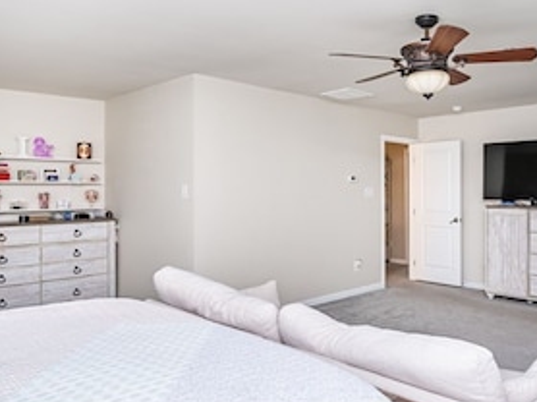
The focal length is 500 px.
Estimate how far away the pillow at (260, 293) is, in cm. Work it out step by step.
Edges: (241, 289), (281, 304)
Physical size ≈ 25.3 cm
Apparent size = √((281 − 241)² + (304 − 289)²) = 43 px
Distance from the camera = focal length × physical size ÷ apparent size = 500 × 25.3 ÷ 43 = 294.2 cm
